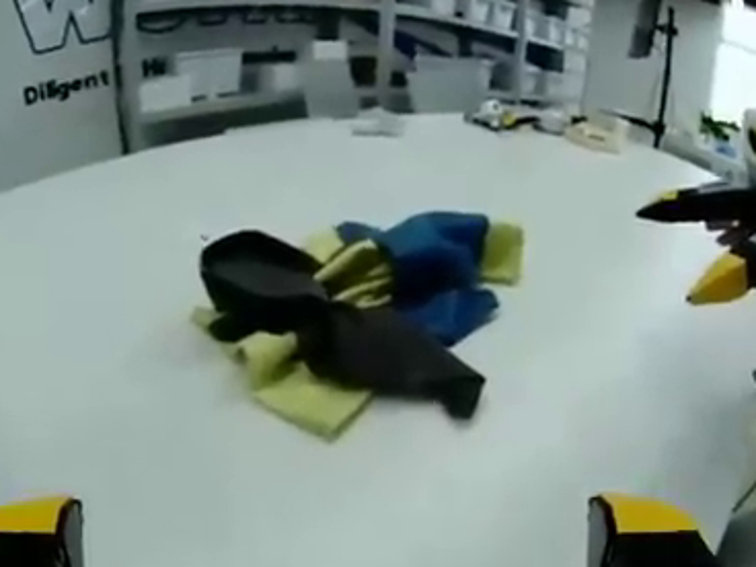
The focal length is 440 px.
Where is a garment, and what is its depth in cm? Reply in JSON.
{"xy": [337, 319], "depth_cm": 34.4}
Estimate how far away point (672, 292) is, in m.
0.44
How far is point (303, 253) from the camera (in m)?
0.38
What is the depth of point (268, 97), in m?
2.14
